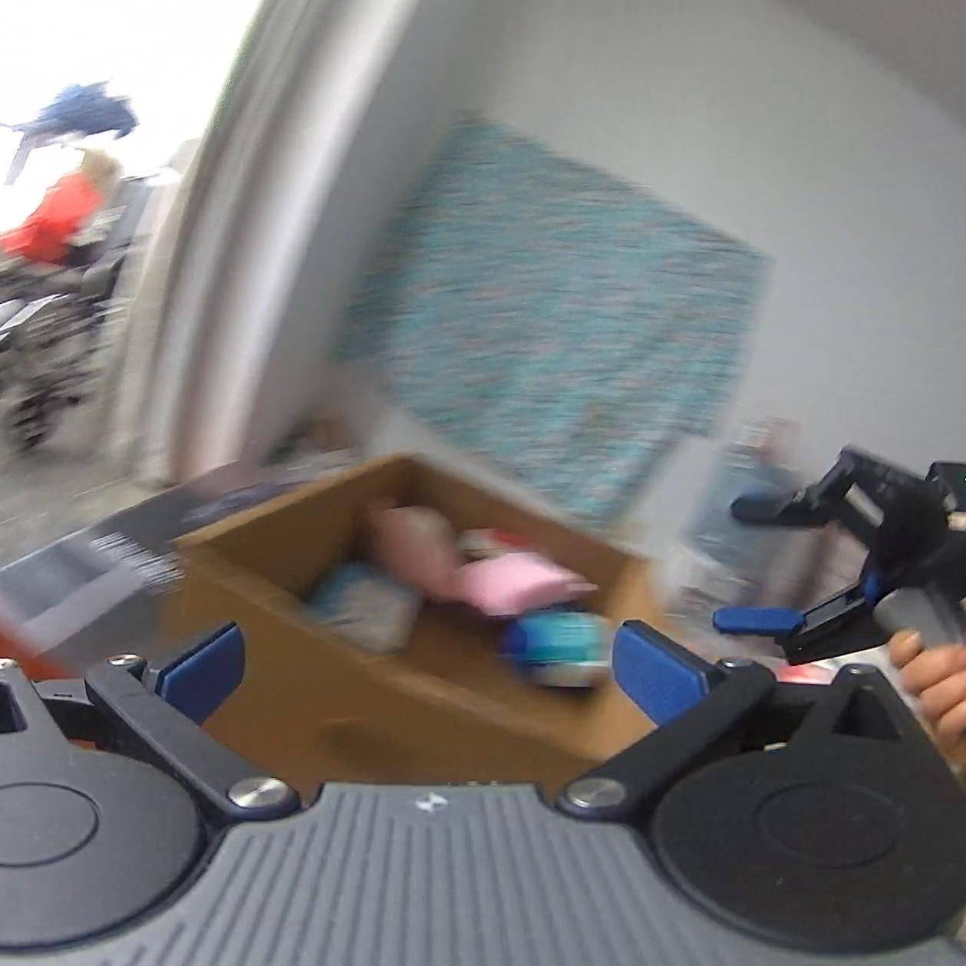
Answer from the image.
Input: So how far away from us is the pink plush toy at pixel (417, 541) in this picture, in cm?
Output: The pink plush toy at pixel (417, 541) sits about 51.9 centimetres away.
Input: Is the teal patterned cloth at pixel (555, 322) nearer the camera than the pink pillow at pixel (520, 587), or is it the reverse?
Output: The pink pillow is closest.
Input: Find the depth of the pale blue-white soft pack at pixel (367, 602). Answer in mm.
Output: Somewhere near 483 millimetres.
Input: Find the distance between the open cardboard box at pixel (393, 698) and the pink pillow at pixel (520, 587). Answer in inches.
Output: approx 10.9 inches
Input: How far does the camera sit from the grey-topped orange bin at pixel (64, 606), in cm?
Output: About 39.6 centimetres from the camera.
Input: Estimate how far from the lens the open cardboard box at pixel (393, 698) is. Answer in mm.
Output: The open cardboard box at pixel (393, 698) sits about 254 millimetres away.
